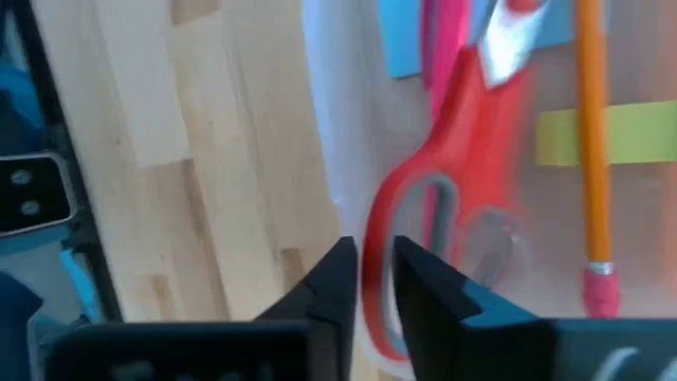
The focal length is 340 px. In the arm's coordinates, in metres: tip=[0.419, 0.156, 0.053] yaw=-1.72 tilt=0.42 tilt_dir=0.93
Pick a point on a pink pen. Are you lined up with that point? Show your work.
Pink pen: at (444, 43)
Spot straight below the gripper: (408, 216)
Gap right in the picture ≈ 0.015 m
Gap up in the picture ≈ 0.067 m
Picture right, in the arm's axes = (cos(yaw), sin(yaw)) = (cos(-1.72), sin(-1.72)) = (-0.149, -0.989)
Picture up, in the arm's axes = (-sin(yaw), cos(yaw)) = (0.989, -0.149)
Move = gap right × picture right + gap up × picture up = 0.015 × (-0.149, -0.989) + 0.067 × (0.989, -0.149) = (0.064, -0.025) m
New position = tip + move = (0.419, 0.156) + (0.064, -0.025) = (0.483, 0.131) m
Distance to move = √(0.064² + (-0.025)²) = 0.069 m
Lined up (within 0.02 m)? 0.069 ≥ 0.02, so no
